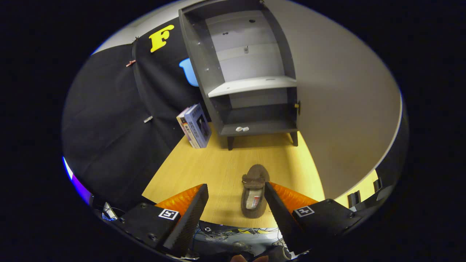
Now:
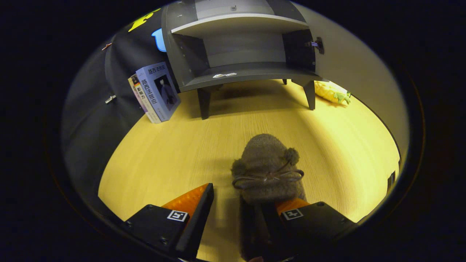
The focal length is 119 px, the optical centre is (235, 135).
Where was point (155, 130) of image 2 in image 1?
[196, 154]
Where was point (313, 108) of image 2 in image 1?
[296, 145]
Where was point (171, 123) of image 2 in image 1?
[208, 151]
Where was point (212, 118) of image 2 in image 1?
[234, 150]
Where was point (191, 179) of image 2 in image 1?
[223, 182]
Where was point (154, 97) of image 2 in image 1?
[197, 133]
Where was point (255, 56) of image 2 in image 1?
[264, 101]
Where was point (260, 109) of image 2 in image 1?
[263, 146]
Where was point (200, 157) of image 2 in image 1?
[228, 172]
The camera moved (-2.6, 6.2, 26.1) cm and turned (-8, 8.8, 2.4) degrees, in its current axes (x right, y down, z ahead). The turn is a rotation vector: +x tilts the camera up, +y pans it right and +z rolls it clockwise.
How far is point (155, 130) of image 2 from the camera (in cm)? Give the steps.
Same point in image 1: (196, 154)
Lens distortion: too large to triangulate
Depth by eye ≈ 36.4 cm
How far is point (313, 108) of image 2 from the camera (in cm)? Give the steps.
Same point in image 1: (296, 145)
Lens distortion: too large to triangulate
Depth by eye ≈ 29.3 cm
